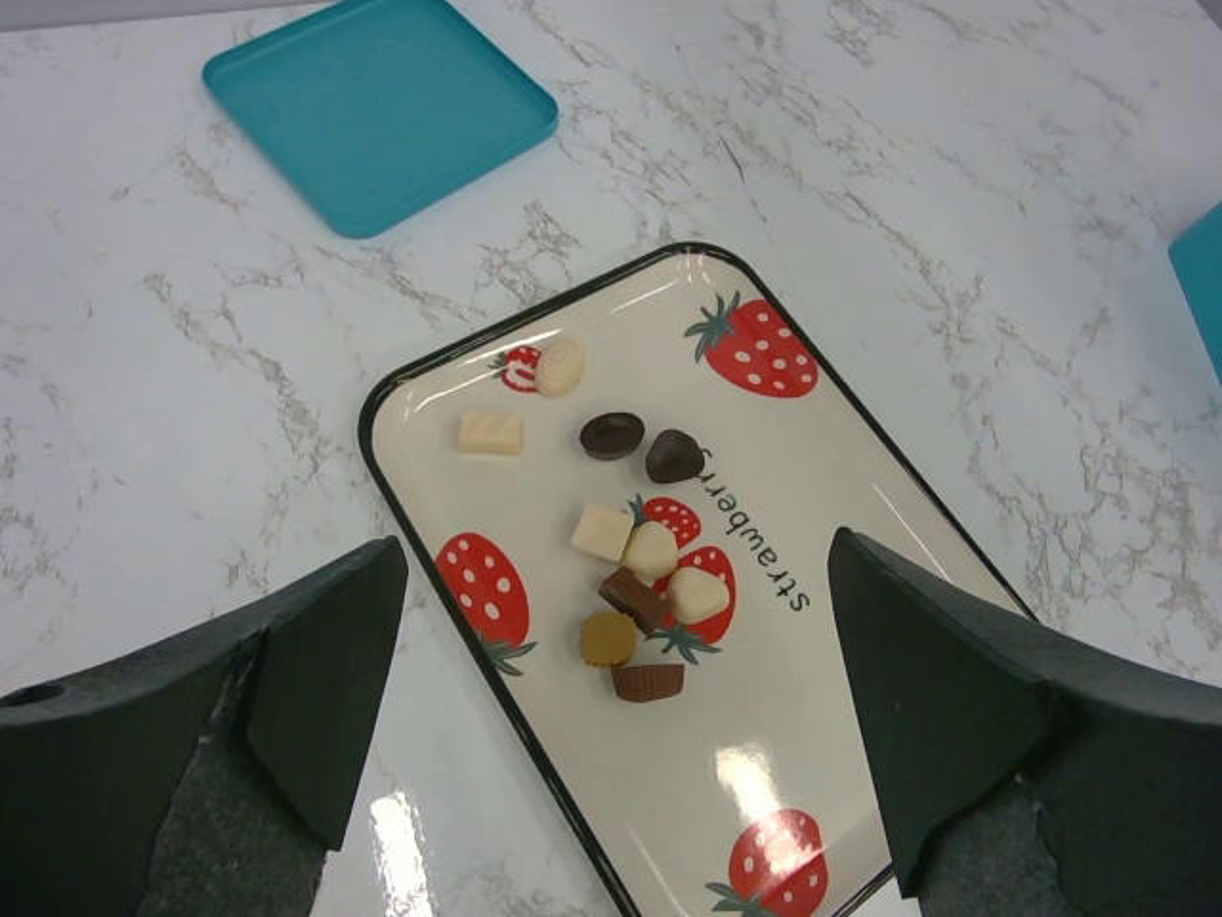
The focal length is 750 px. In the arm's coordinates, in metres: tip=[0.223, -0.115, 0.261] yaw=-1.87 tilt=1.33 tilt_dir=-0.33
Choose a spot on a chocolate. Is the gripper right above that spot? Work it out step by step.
Chocolate: at (640, 591)
Going straight down, the gripper lands at: (565, 713)
Error right in the picture ~ 0.035 m
Error up in the picture ~ 0.058 m
Picture right, in the arm's axes = (cos(yaw), sin(yaw)) = (cos(-1.87), sin(-1.87)) = (-0.295, -0.956)
Picture up, in the arm's axes = (-sin(yaw), cos(yaw)) = (0.956, -0.295)
Move = error right * picture right + error up * picture up = 0.035 * (-0.295, -0.956) + 0.058 * (0.956, -0.295) = (0.045, -0.051) m
Target = tip + move = (0.223, -0.115) + (0.045, -0.051) = (0.268, -0.166) m
Length of the move = sqrt(0.045**2 + (-0.051)**2) = 0.068 m
Lined up (within 0.02 m)? 0.068 >= 0.02, so no
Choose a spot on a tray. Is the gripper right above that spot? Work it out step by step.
Tray: at (554, 765)
Going straight down, the gripper lands at: (565, 713)
Error right in the picture ~ -0.005 m
Error up in the picture ~ -0.025 m
Picture right, in the arm's axes = (cos(yaw), sin(yaw)) = (cos(-1.87), sin(-1.87)) = (-0.295, -0.956)
Picture up, in the arm's axes = (-sin(yaw), cos(yaw)) = (0.956, -0.295)
Move = error right * picture right + error up * picture up = -0.005 * (-0.295, -0.956) + (-0.025) * (0.956, -0.295) = (-0.022, 0.012) m
Target = tip + move = (0.223, -0.115) + (-0.022, 0.012) = (0.201, -0.103) m
Length of the move = sqrt((-0.022)**2 + 0.012**2) = 0.025 m
Lined up (within 0.02 m)? 0.025 >= 0.02, so no
